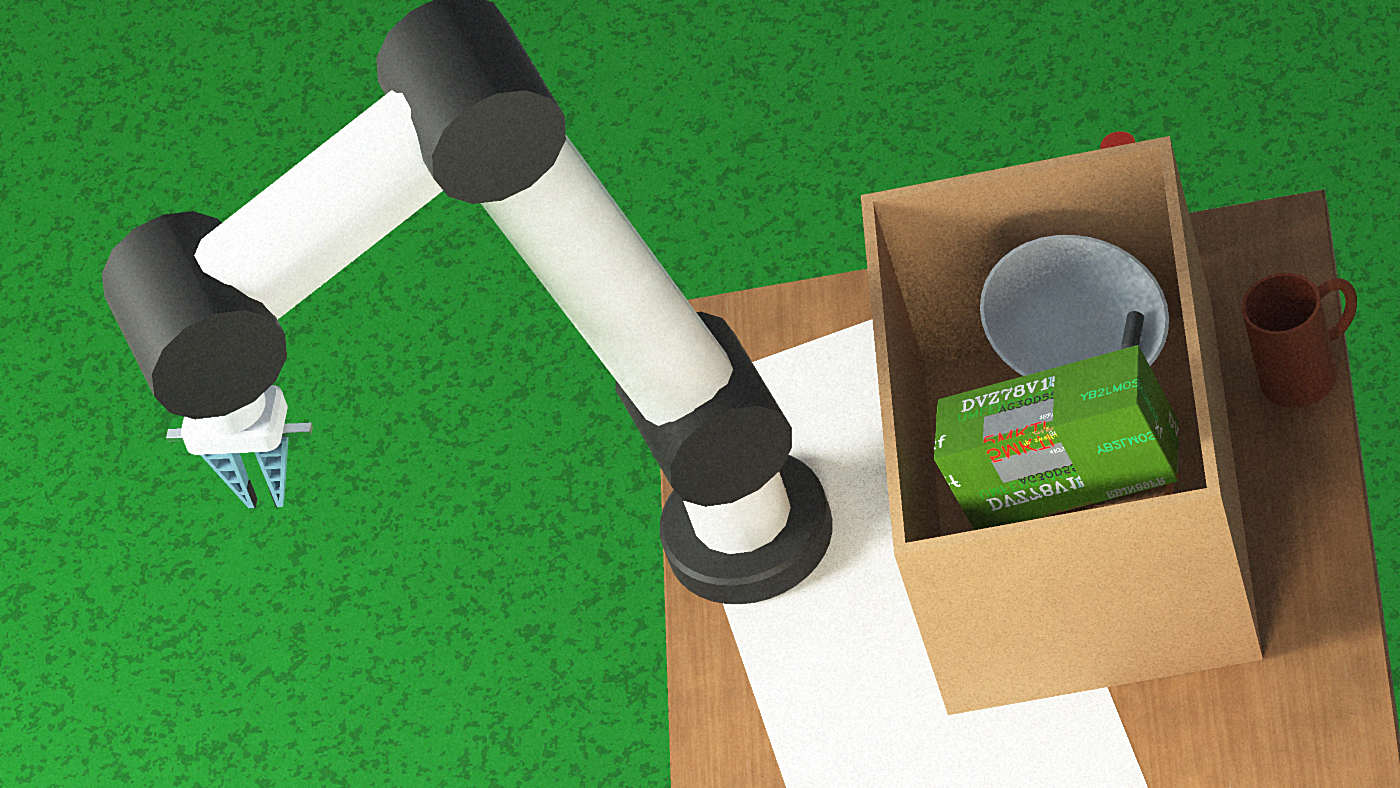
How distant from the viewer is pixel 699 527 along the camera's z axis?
4.637 metres

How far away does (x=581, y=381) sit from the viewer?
20.014ft

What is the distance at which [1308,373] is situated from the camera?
4.617m

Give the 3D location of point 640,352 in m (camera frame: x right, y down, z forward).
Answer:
(-0.047, -0.033, 4.422)

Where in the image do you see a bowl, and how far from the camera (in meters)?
[1069, 303], 4.579 meters

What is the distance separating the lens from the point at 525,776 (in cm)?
578.0

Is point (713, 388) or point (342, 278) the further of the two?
point (342, 278)

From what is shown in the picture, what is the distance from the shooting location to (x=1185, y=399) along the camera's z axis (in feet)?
15.343

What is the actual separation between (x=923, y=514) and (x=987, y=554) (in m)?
0.176

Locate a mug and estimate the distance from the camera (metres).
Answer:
[1294,336], 4.578 metres

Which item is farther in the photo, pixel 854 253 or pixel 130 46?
pixel 130 46

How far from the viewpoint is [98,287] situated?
6355 millimetres

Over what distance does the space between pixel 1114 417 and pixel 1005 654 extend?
0.245m

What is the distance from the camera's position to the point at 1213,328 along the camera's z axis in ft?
15.406

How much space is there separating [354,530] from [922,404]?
147.0cm

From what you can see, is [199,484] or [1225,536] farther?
[199,484]

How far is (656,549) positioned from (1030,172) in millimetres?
1425

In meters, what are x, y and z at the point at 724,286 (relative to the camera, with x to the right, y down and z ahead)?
(0.027, -0.119, 6.139)

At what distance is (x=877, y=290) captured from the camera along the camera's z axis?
454.0cm
